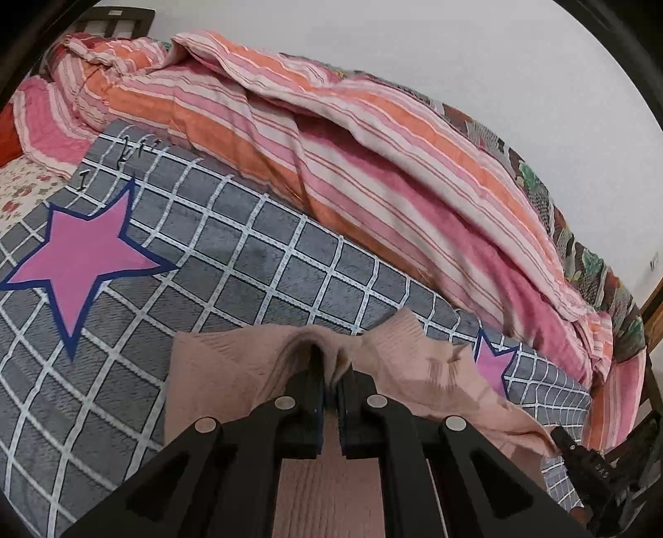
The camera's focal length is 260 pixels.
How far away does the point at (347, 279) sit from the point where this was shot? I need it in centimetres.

23.3 cm.

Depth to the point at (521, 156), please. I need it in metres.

0.336 m.

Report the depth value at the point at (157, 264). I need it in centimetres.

18.2 cm.

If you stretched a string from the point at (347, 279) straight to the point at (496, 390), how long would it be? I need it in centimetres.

25.5 cm.

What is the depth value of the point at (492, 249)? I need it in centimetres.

25.0 cm.

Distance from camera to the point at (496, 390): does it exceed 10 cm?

Yes.

